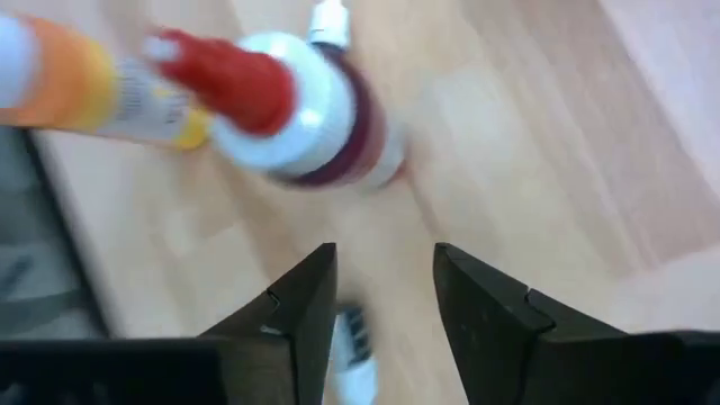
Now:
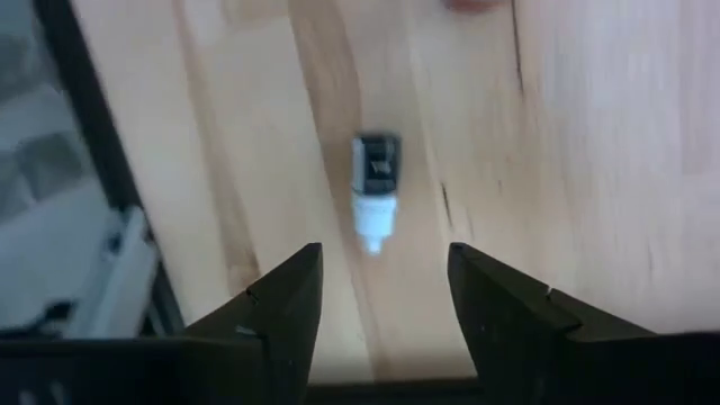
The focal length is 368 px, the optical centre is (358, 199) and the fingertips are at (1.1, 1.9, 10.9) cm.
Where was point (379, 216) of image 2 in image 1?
[361, 383]
